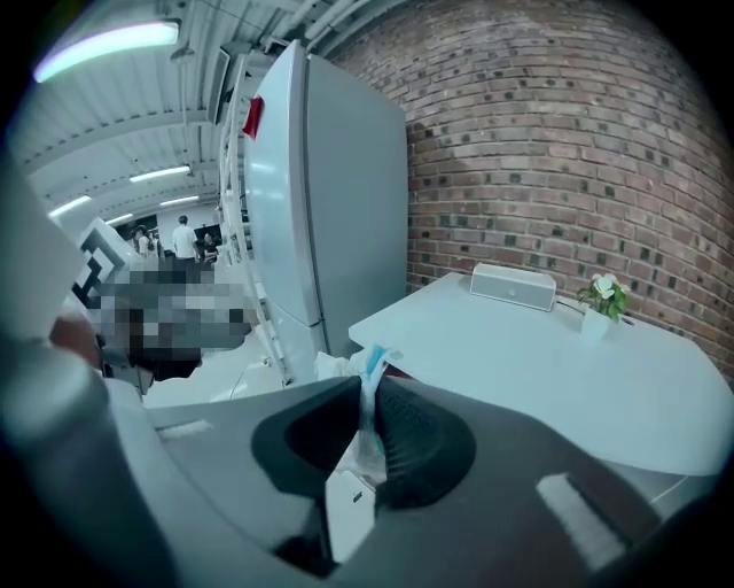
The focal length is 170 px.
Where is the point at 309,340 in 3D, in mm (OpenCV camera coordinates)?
(-184, 146, 501)

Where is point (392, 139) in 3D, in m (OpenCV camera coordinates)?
(0.091, -0.596, 0.542)

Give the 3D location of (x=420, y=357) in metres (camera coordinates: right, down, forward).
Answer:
(0.084, 0.107, 0.270)

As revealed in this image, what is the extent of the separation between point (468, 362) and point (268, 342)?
97.5cm

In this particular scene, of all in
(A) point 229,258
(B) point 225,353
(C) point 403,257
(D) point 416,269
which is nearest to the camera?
(C) point 403,257

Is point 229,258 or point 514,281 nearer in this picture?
point 514,281

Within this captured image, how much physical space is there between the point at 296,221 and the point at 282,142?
0.200 m

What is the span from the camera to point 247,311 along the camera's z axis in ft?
4.759

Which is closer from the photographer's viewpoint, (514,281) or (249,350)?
(514,281)

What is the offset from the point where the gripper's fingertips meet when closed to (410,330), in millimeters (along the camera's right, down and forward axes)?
(90, 24, 238)

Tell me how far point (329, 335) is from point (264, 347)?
1.166m

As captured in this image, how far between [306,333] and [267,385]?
0.847 metres

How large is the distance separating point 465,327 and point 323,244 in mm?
402

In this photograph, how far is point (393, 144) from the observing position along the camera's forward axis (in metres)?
0.552

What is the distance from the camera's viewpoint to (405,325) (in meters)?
0.362

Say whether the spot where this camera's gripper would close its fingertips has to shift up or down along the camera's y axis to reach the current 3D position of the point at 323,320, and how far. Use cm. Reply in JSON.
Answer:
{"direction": "down", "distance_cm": 3.3}

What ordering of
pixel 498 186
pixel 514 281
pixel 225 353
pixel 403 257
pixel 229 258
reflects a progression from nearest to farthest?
pixel 514 281, pixel 498 186, pixel 403 257, pixel 225 353, pixel 229 258

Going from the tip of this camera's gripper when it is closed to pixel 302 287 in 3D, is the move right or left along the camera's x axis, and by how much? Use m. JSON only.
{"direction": "left", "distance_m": 0.164}

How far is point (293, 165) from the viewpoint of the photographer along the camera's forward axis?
32.5cm

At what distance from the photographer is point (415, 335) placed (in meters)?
0.326

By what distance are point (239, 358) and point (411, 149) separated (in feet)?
6.022

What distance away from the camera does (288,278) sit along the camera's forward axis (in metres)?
0.469

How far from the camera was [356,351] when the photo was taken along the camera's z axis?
26.00 inches

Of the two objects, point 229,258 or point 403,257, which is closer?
point 403,257

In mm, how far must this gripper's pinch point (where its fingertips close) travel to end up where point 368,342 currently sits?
210

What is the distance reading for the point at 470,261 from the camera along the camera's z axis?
2.133 ft

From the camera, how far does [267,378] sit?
103.3 centimetres
